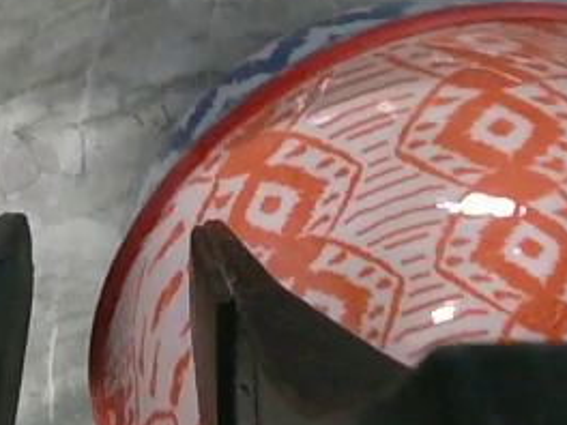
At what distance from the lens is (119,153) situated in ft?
0.584

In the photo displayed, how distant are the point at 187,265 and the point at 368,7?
0.065 metres

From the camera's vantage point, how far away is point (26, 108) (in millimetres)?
166

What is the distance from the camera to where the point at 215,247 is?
0.132 m

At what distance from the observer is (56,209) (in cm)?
18.1

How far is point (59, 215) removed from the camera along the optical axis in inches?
7.17

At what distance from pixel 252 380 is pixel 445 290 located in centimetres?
12.0

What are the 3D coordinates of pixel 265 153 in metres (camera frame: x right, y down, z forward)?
(-0.004, -0.012, 0.174)

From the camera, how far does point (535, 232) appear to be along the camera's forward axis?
0.622ft

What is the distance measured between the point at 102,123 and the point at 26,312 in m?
0.042

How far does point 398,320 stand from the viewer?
0.202 meters

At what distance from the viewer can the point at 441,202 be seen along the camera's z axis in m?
0.192

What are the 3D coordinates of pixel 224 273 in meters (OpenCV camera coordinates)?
(-0.008, 0.008, 0.119)

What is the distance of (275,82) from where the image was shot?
0.412 feet

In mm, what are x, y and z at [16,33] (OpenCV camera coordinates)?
(-52, -35, 157)
